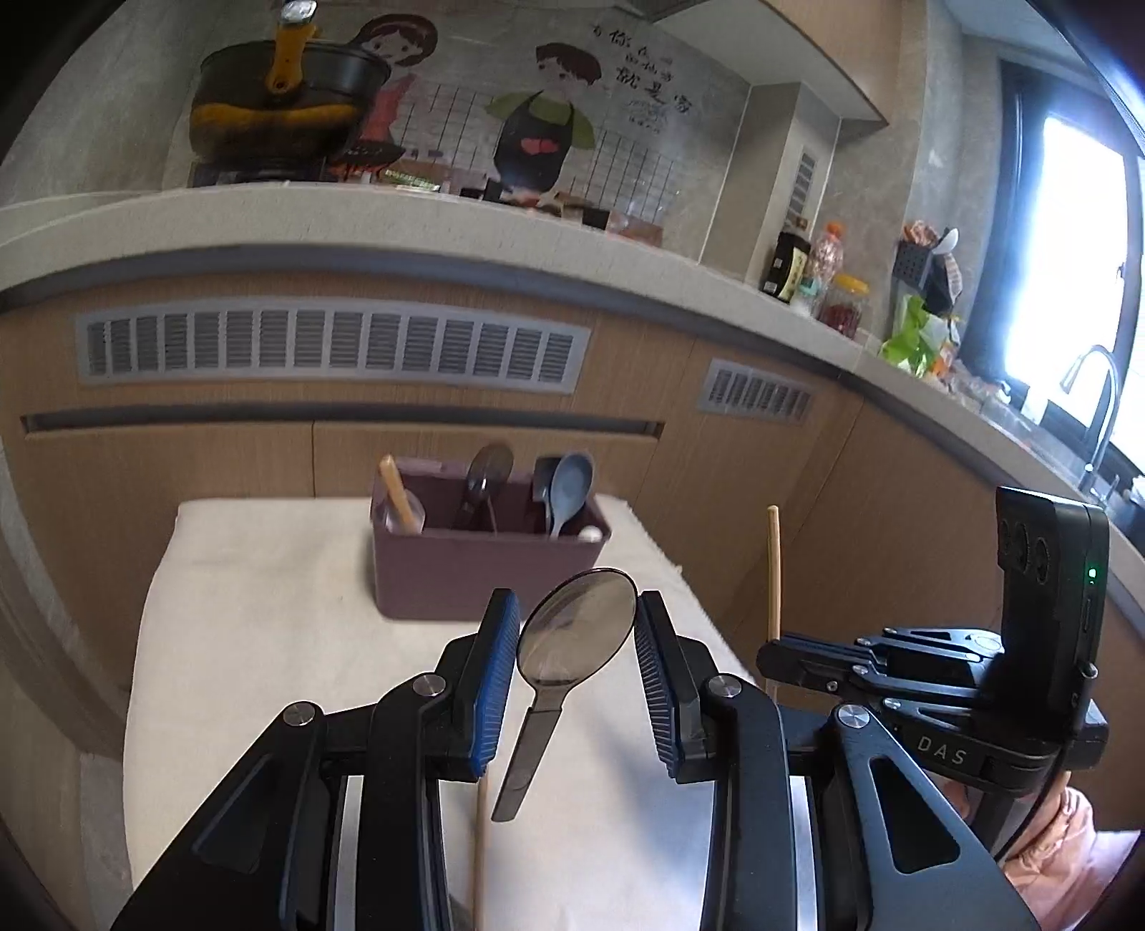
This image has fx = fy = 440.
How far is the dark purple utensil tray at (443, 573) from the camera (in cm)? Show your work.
True size: about 17.6 cm
Edges: (373, 538), (603, 544)
Apparent size = sqrt((603 - 373)^2 + (544 - 538)^2) = 230 px
Depth = focal length * true size / apparent size = 440 * 17.6 / 230 = 33.7 cm
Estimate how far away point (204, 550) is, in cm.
31.2
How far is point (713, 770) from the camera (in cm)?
6.6
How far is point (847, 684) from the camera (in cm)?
14.0
